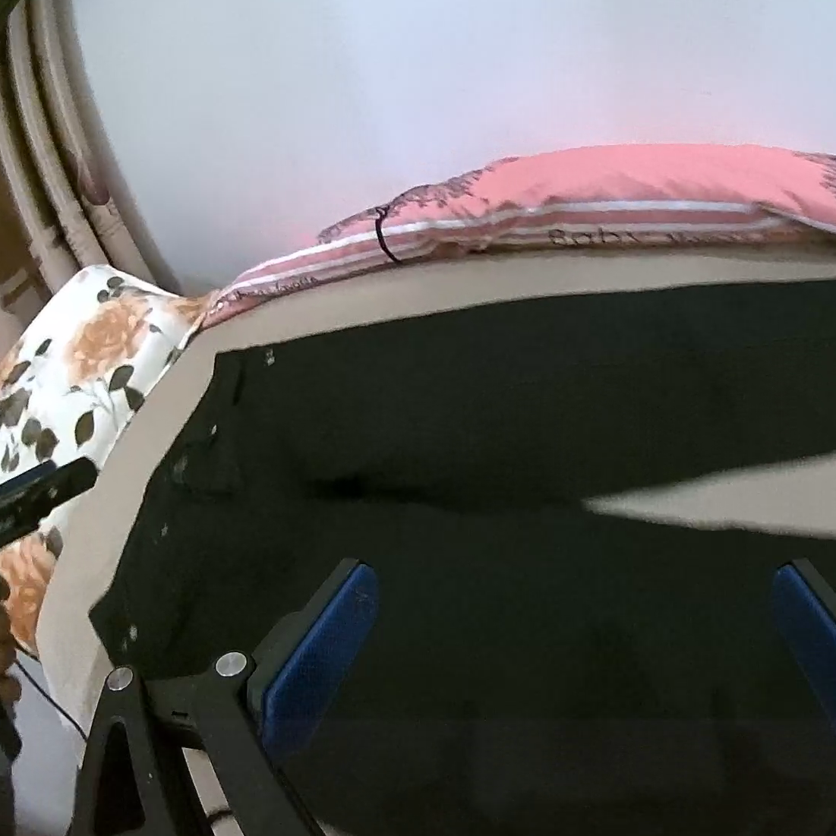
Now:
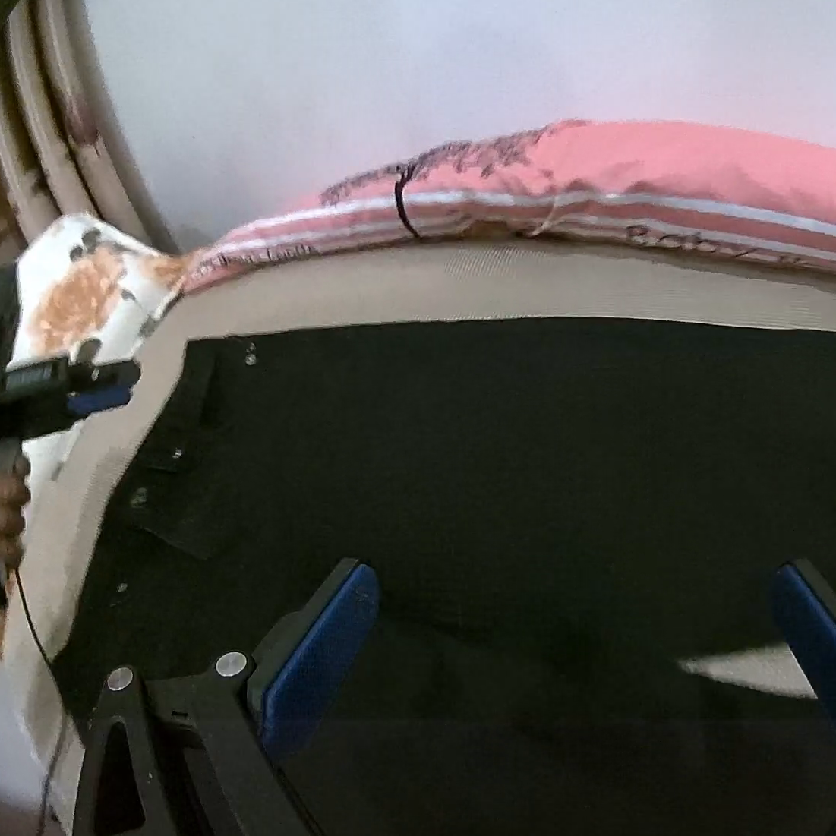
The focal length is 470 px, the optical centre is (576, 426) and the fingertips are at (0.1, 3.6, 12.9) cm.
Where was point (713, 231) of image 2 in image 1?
[612, 225]
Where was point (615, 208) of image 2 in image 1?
[536, 218]
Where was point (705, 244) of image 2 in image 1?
[609, 236]
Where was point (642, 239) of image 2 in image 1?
[562, 240]
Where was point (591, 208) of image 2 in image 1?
[519, 221]
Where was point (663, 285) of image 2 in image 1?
[581, 269]
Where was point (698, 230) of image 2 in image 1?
[600, 225]
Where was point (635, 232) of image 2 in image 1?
[555, 235]
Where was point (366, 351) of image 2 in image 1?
[363, 348]
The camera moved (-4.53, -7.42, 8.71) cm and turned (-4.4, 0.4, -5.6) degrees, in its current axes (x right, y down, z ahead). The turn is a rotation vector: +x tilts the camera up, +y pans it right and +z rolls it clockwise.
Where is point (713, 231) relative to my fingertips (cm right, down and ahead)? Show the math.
Match in image 1: (612, 225)
Lens distortion: too large to triangulate
Depth: about 29.5 cm
Right of the camera: about 9.4 cm
Down from the camera: about -13.5 cm
From the fingertips = (right, down, depth) - fingertips = (9.4, -13.5, 29.5) - (0.1, 3.6, 12.9) = (9.3, -17.1, 16.6) cm
Would the fingertips close on that exact spot? no
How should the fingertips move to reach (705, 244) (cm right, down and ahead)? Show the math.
Match in image 1: (609, 236)
Lens distortion: too large to triangulate
Depth: about 31.0 cm
Right of the camera: about 9.2 cm
Down from the camera: about -13.0 cm
From the fingertips = (right, down, depth) - fingertips = (9.2, -13.0, 31.0) - (0.1, 3.6, 12.9) = (9.1, -16.6, 18.1) cm
Would the fingertips close on that exact spot? no
